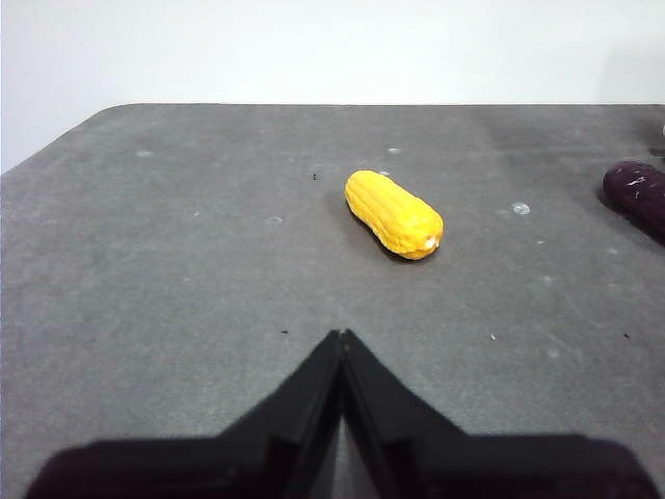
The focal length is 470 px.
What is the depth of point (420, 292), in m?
0.34
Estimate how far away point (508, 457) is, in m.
0.05
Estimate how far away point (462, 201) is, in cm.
46.2
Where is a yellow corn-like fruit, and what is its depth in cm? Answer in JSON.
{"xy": [402, 220], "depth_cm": 36.1}
